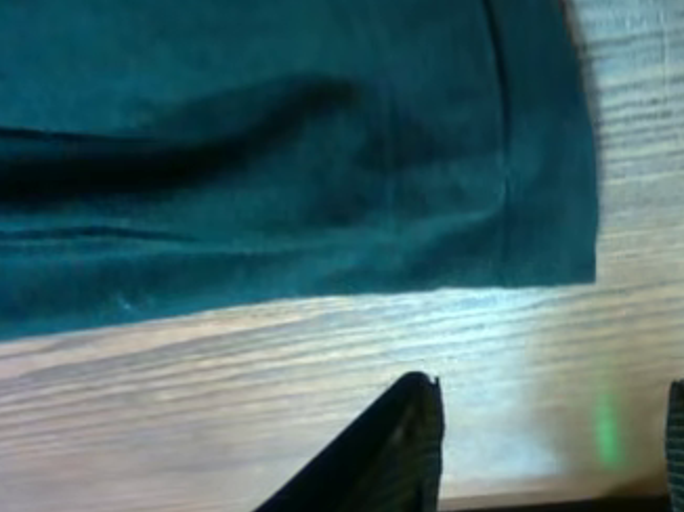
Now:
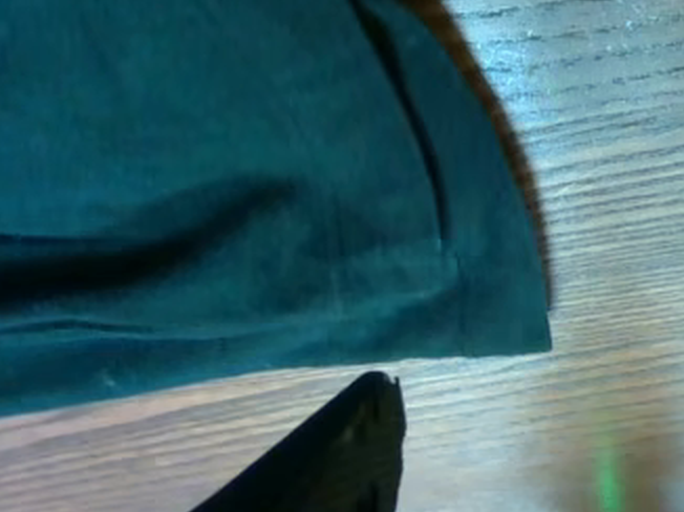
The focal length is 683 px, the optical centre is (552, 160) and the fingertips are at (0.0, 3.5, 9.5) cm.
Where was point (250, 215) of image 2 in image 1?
[304, 117]
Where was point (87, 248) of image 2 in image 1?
[122, 148]
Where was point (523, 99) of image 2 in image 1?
[600, 7]
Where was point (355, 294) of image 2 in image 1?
[409, 211]
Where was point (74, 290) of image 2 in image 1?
[110, 190]
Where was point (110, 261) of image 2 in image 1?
[149, 162]
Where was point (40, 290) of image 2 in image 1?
[72, 188]
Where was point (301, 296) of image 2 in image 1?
[353, 210]
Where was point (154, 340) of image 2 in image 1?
[190, 254]
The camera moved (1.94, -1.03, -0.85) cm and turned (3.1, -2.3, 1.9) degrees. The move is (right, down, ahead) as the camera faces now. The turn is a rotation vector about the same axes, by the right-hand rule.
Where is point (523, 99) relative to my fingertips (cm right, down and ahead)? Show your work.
Same point in image 1: (600, 7)
Lens distortion: small
Corrected for the turn = (600, 7) rotated by (-3.1, 2.3, -1.9) degrees = (623, 43)
Shift in x = 623 − 523 = 100 px
Pixels from centre = 623 − 552 = 71 px
Depth = (focal length × move right − pixels from centre × move ahead) ÷ shift = (683 × 1.94 − 71 × (-0.85)) ÷ 100 = (1325.02 − (-60.35)) ÷ 100 = 1385.37 ÷ 100 = 13.9 cm
Right of the camera = (x − centre x) × depth ÷ focal length = (523 − 552) × 13.9 ÷ 683 = -0.6 cm
Down from the camera = (y − centre y) × depth ÷ focal length = (99 − 160) × 13.9 ÷ 683 = -1.2 cm
From the fingertips = (right, down, depth) − fingertips = (-0.6, -1.2, 13.9) − (0.0, 3.5, 9.5) = (-0.6, -4.7, 4.4) cm
Is that point where the fingertips would close? no
